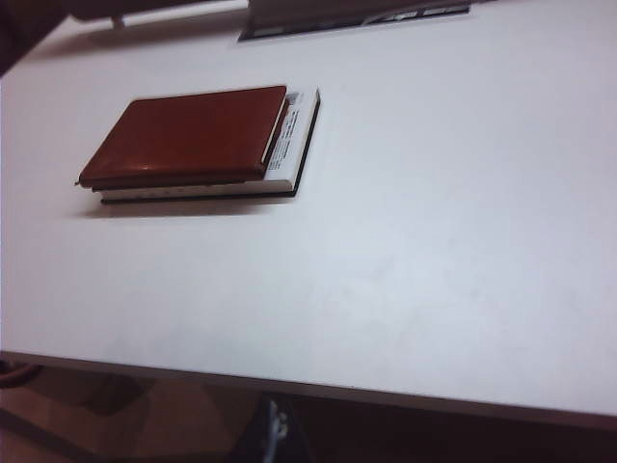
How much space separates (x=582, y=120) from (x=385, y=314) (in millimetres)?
293

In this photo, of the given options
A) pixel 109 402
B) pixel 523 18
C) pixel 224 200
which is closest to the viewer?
pixel 224 200

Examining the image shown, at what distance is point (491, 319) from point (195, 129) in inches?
14.53

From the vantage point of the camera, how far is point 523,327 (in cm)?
31.8

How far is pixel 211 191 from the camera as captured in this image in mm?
482

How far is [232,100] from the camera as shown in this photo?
0.527 metres

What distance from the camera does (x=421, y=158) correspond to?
457 mm

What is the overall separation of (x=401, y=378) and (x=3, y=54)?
3794mm

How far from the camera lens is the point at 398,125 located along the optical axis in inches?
19.75

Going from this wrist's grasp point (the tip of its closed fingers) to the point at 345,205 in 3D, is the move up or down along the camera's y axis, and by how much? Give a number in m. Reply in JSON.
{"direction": "up", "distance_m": 0.061}

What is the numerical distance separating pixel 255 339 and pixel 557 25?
1.776ft

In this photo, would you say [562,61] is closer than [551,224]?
No

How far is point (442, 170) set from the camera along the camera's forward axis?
17.29 inches

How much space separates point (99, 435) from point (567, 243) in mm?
1220

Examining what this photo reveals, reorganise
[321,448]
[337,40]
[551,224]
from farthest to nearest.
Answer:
1. [321,448]
2. [337,40]
3. [551,224]

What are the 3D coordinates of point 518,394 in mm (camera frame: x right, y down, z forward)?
(134, 108, 290)

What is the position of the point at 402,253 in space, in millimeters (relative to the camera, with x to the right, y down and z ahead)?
(78, 20, 384)

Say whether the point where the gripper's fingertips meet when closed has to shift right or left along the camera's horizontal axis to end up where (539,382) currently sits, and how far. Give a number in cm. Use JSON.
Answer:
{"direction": "right", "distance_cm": 15.8}

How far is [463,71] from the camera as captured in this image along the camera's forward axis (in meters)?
0.543

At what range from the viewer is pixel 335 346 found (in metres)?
0.341

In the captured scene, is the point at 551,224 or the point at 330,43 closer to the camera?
the point at 551,224

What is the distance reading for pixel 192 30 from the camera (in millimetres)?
818

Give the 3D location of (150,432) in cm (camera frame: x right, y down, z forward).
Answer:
(-41.5, 51.5, 112.1)

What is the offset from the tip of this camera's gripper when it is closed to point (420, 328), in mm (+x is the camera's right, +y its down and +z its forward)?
(90, 38, 239)

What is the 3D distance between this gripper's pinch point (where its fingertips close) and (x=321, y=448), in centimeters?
101.9

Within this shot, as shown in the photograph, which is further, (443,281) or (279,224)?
(279,224)

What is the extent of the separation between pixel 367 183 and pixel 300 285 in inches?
5.27
